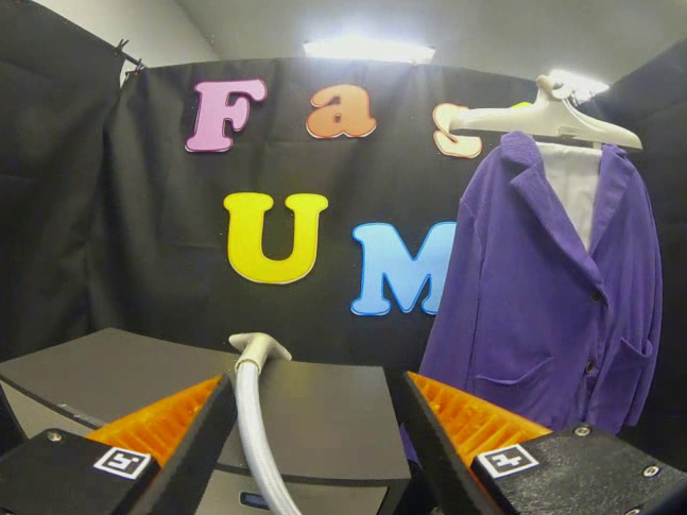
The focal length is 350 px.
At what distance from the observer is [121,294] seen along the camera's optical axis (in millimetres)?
904

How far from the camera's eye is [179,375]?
0.427 metres

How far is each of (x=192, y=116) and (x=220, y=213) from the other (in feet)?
1.319

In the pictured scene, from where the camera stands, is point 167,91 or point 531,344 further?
point 167,91

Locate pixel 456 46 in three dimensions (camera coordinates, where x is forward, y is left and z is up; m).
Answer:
(2.455, -1.063, 2.131)

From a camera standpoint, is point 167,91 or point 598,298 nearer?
point 598,298

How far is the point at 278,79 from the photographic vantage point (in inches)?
40.50

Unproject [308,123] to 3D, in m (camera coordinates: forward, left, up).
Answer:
(1.039, 0.108, 0.492)

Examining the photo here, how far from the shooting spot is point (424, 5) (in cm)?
189.9

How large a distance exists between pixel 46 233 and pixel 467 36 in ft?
10.653

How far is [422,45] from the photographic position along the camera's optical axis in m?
2.510

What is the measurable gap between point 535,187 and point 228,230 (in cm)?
84.6

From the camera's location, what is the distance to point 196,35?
1996 millimetres

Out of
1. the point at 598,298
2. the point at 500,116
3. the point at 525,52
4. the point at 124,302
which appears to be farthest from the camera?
the point at 525,52

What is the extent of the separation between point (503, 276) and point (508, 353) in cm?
12.1

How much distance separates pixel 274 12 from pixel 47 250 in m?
2.501

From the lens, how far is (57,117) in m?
0.688

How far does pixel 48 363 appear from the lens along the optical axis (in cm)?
35.2

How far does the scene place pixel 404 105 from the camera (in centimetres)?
106.8

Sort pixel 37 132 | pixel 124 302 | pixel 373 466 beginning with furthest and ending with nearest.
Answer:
pixel 124 302 → pixel 37 132 → pixel 373 466

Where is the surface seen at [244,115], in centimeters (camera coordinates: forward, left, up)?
(100.3, 31.4, 52.5)

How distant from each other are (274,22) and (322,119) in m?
2.020

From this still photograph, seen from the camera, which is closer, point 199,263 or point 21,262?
point 21,262
